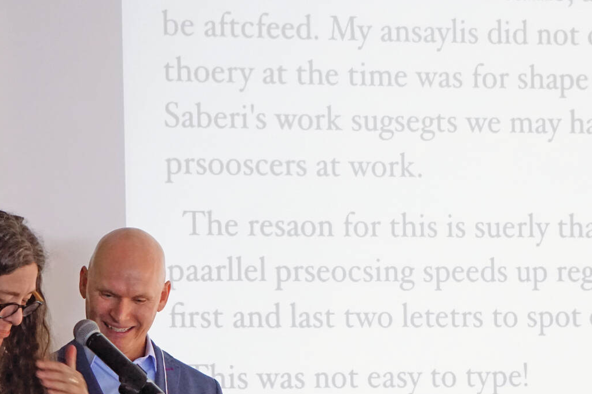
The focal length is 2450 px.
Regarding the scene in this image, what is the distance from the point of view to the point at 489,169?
307 inches

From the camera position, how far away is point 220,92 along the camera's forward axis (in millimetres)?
7486

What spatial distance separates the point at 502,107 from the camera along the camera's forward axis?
25.8ft

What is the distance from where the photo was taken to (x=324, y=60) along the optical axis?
25.1 ft

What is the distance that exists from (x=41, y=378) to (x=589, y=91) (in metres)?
3.63

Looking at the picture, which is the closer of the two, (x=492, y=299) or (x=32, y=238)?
(x=32, y=238)

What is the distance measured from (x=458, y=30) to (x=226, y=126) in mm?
894

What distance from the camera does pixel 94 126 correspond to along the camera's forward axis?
726 centimetres

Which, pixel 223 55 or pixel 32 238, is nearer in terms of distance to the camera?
pixel 32 238

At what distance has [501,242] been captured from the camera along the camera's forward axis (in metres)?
7.76

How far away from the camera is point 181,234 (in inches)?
288

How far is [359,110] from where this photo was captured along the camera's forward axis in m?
7.67

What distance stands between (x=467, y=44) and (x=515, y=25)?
192mm

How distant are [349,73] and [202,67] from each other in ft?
1.66

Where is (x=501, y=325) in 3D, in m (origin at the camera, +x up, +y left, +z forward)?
(-0.40, -0.65, 7.69)

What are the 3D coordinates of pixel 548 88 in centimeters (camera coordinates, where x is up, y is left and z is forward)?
(35, -82, 793)

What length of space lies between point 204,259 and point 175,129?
41 cm

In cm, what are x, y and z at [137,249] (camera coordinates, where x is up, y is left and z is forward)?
(-14, 41, 634)

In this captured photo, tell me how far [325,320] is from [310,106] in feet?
2.22

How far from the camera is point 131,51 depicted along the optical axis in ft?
24.2
